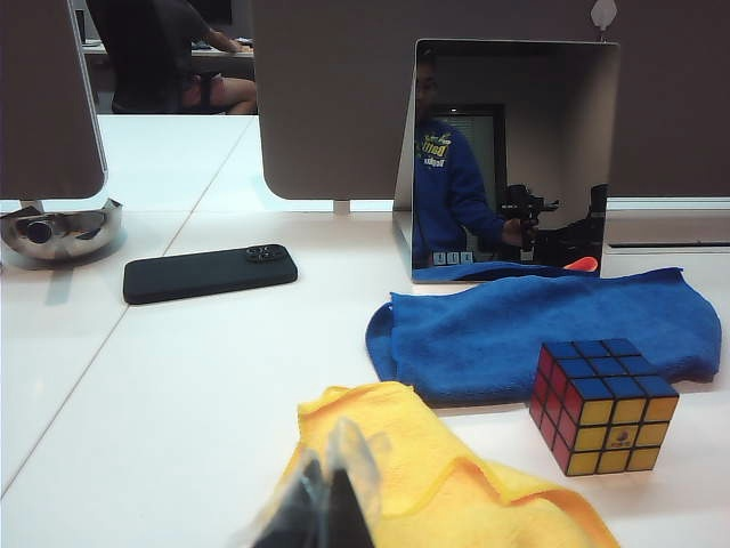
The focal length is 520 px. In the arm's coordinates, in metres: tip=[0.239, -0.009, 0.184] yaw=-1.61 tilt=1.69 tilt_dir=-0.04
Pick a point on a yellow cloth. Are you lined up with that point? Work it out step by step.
Yellow cloth: at (447, 497)
Going straight down, the gripper lands: below the picture
Error right in the picture ≈ 0.044 m
Error up in the picture ≈ 0.127 m
Picture right, in the arm's axes = (cos(yaw), sin(yaw)) = (cos(-1.61), sin(-1.61)) = (-0.039, -0.999)
Picture up, in the arm's axes = (-sin(yaw), cos(yaw)) = (0.999, -0.039)
Move = error right · picture right + error up · picture up = 0.044 · (-0.039, -0.999) + 0.127 · (0.999, -0.039) = (0.125, -0.049) m
Target = tip + move = (0.239, -0.009) + (0.125, -0.049) = (0.364, -0.058) m
Distance to move = √(0.125² + (-0.049)²) = 0.134 m
Lined up (within 0.02 m)? 0.134 ≥ 0.02, so no
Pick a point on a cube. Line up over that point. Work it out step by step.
Cube: at (601, 405)
Going straight down, the gripper lands: below the picture
Error right in the picture ≈ 0.133 m
Error up in the picture ≈ 0.164 m
Picture right, in the arm's axes = (cos(yaw), sin(yaw)) = (cos(-1.61), sin(-1.61)) = (-0.039, -0.999)
Picture up, in the arm's axes = (-sin(yaw), cos(yaw)) = (0.999, -0.039)
Move = error right · picture right + error up · picture up = 0.133 · (-0.039, -0.999) + 0.164 · (0.999, -0.039) = (0.159, -0.139) m
Target = tip + move = (0.239, -0.009) + (0.159, -0.139) = (0.398, -0.148) m
Distance to move = √(0.159² + (-0.139)²) = 0.211 m
Lined up already (within 0.02 m)? 0.211 ≥ 0.02, so no
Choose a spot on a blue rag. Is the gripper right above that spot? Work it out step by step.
Blue rag: at (464, 347)
Going straight down, the gripper lands: below the picture
Error right in the picture ≈ 0.078 m
Error up in the picture ≈ 0.281 m
Picture right, in the arm's axes = (cos(yaw), sin(yaw)) = (cos(-1.61), sin(-1.61)) = (-0.039, -0.999)
Picture up, in the arm's axes = (-sin(yaw), cos(yaw)) = (0.999, -0.039)
Move = error right · picture right + error up · picture up = 0.078 · (-0.039, -0.999) + 0.281 · (0.999, -0.039) = (0.278, -0.089) m
Target = tip + move = (0.239, -0.009) + (0.278, -0.089) = (0.517, -0.098) m
Distance to move = √(0.278² + (-0.089)²) = 0.292 m
Lined up (within 0.02 m)? 0.292 ≥ 0.02, so no
